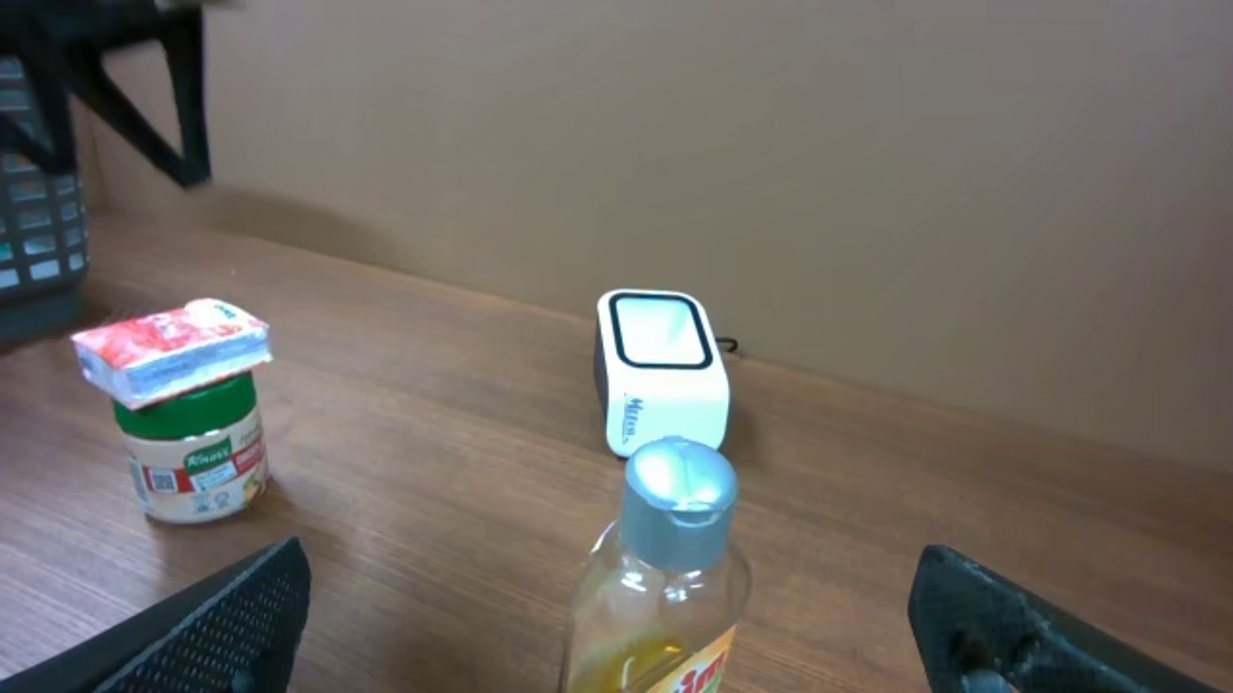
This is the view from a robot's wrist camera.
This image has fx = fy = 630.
Input: Sorting by position in the frame with the lowest in the image listed first, which of the silver cap at x=679, y=501 or the white box-shaped barcode scanner comes first? Answer in JSON.
Output: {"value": "the silver cap"}
Input: Which would need the larger protective sleeve, the silver cap at x=679, y=501 or the jar? Answer in JSON.
Output: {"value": "the jar"}
Input: Would a person facing the camera see the white box-shaped barcode scanner to the left of the jar? Answer in JSON.
Output: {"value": "yes"}
Input: To narrow the gap between the jar and the silver cap at x=679, y=501 by nudging only the silver cap at x=679, y=501, which side of the silver cap at x=679, y=501 do you touch, right or left, in the camera's view? Answer in JSON.
Output: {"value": "right"}
Input: Reading the photo row by row from the top, which of the silver cap at x=679, y=501 or the white box-shaped barcode scanner would you reach first? Answer in JSON.
Output: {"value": "the white box-shaped barcode scanner"}
